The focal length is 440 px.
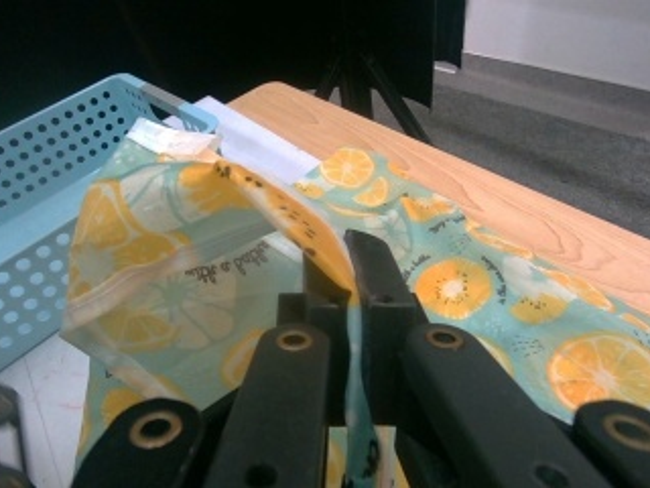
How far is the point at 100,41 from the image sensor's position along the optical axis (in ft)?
3.338

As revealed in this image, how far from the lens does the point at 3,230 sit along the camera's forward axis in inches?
16.85

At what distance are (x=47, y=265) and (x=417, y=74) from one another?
1222 millimetres

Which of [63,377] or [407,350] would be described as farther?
[63,377]

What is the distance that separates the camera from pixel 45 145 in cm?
43.4

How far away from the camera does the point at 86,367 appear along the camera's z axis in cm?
30.2

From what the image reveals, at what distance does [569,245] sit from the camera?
1.088 feet

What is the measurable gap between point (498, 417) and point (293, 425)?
0.085 feet

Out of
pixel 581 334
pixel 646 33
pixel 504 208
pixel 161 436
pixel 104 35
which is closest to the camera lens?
pixel 161 436

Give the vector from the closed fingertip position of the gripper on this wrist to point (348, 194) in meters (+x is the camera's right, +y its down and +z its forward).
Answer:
(0.016, -0.049, 0.253)

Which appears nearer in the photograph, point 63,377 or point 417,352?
point 417,352

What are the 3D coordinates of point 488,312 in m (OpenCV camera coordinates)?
(0.100, 0.042, 0.277)

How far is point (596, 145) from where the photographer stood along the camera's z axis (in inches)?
51.67

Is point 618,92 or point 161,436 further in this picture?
point 618,92

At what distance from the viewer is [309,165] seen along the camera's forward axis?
0.422m

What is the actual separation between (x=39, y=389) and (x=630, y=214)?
127.2 centimetres

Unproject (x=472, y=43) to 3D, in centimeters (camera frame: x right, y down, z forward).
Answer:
(54.9, -74.9, 167.7)

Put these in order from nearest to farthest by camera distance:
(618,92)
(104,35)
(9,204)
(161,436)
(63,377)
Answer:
(161,436), (63,377), (9,204), (104,35), (618,92)

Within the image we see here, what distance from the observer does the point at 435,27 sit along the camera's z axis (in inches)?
46.17

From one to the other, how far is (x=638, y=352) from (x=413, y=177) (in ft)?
0.745

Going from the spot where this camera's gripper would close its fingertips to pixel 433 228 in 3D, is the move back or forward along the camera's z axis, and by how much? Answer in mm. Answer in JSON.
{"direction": "forward", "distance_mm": 207}

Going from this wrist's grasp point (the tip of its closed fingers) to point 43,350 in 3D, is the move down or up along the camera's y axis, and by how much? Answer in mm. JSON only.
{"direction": "down", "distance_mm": 72}

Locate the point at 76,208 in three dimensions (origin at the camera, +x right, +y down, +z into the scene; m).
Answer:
(-0.256, -0.037, 0.438)

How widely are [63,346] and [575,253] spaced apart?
382mm

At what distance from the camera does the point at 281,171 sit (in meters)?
0.425

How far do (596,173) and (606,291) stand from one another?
1112 mm

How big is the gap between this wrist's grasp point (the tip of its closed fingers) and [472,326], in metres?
0.187
